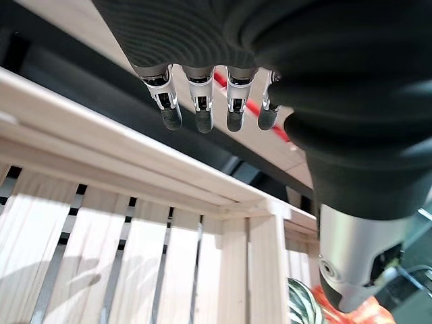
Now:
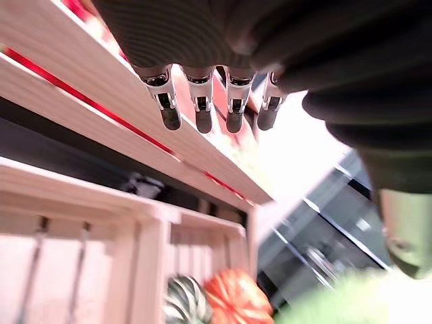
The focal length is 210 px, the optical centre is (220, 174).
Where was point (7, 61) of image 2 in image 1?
hidden
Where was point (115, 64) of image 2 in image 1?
hidden
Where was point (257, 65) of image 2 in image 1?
on the gripper
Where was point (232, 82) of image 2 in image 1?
on the gripper
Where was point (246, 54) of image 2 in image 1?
on the gripper
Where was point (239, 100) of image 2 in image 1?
on the gripper
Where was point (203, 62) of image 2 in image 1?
on the gripper
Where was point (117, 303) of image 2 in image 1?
[231, 298]
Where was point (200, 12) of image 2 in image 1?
on the gripper
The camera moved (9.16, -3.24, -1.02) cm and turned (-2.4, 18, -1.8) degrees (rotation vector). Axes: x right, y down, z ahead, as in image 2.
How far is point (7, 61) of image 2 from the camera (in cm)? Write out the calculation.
Same point in image 1: hidden, so can't triangulate
Depth by eye ≈ 21.2 cm
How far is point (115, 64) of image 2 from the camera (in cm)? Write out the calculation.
Same point in image 1: hidden, so can't triangulate
Depth by eye ≈ 23.9 cm
